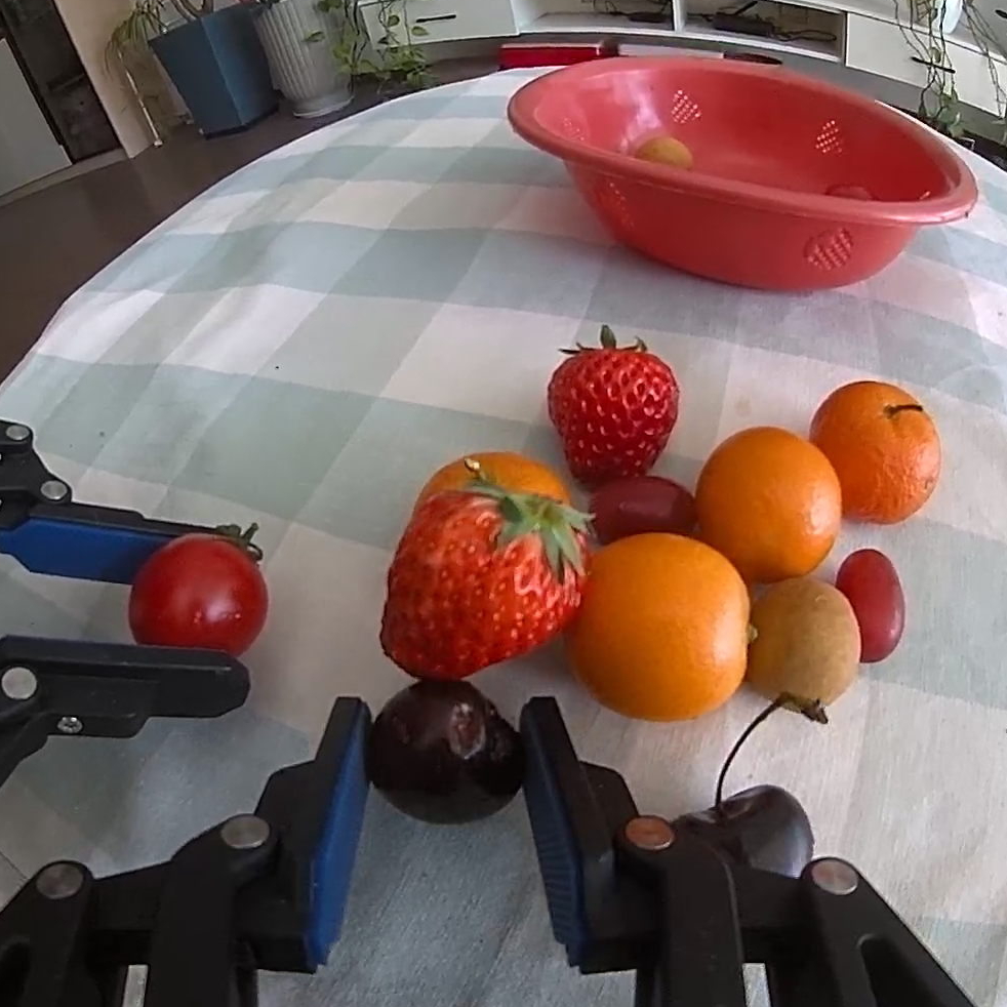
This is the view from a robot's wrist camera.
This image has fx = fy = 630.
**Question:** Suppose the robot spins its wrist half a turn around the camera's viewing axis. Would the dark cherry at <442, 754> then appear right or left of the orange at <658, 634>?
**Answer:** Right

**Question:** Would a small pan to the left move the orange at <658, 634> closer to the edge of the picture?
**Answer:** Yes

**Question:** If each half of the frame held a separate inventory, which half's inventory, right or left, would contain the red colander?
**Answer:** Right

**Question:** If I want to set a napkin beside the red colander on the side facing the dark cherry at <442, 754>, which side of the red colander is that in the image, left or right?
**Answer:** Left

